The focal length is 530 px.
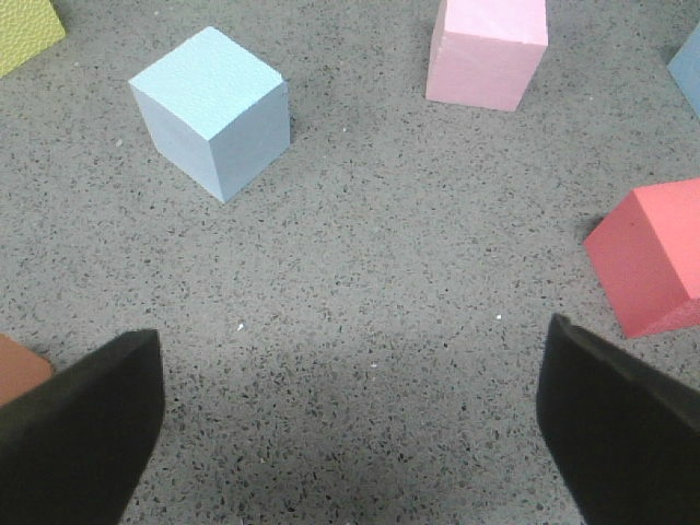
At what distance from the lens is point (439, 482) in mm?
259

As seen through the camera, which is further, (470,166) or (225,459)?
(470,166)

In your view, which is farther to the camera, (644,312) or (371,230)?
(371,230)

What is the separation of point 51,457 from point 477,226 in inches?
11.24

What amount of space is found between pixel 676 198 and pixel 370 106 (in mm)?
191

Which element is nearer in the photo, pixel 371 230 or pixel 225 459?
pixel 225 459

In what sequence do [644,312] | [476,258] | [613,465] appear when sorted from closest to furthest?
[613,465], [644,312], [476,258]

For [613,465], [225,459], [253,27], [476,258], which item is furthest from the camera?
[253,27]

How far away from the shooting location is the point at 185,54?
298 millimetres

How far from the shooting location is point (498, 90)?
1.165 feet

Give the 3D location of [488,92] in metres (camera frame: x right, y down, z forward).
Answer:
(0.091, -0.097, 0.358)

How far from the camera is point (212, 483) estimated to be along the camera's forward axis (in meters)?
0.253

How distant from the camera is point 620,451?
7.8 cm

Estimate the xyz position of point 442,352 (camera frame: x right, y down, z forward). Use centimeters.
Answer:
(4.9, 6.2, 28.8)

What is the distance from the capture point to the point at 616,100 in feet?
1.256

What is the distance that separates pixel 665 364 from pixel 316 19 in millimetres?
324

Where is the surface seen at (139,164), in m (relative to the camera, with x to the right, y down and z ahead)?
(-0.131, -0.046, 0.334)

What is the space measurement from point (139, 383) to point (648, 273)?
259 mm

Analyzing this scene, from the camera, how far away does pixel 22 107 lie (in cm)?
35.0

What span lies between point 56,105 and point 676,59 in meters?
0.433

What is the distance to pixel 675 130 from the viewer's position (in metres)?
0.372

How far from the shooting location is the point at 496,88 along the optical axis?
0.354m

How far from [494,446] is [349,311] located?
0.328ft
